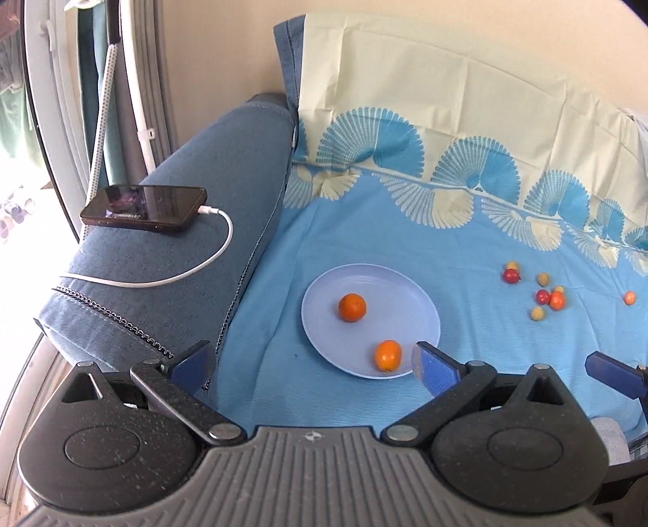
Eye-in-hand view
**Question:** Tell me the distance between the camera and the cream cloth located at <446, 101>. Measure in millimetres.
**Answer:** around 586 mm

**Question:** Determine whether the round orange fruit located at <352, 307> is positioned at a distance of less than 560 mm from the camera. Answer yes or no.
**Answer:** yes

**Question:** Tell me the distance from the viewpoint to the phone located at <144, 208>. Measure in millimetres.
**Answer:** around 294 mm

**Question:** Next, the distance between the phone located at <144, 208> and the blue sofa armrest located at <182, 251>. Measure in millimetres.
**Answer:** around 77 mm

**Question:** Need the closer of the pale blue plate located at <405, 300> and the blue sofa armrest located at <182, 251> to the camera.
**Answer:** the blue sofa armrest

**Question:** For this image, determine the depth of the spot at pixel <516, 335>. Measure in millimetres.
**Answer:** around 413 mm

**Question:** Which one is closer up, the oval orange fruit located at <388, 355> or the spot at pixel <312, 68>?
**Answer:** the oval orange fruit located at <388, 355>

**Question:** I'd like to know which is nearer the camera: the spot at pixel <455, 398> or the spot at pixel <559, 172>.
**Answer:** the spot at pixel <455, 398>

